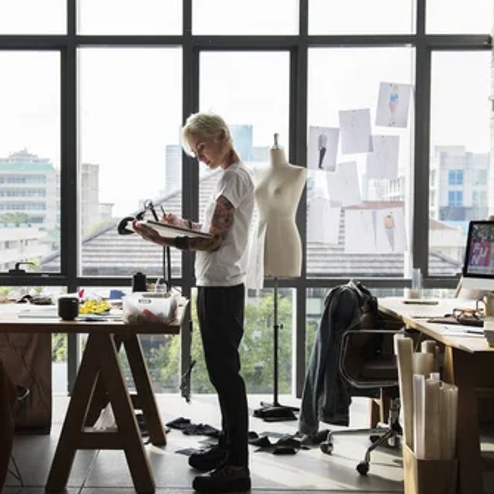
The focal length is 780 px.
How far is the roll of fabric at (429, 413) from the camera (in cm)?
302.7
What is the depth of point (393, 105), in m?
5.434
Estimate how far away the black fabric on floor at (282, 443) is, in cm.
425.0
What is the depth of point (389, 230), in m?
5.480
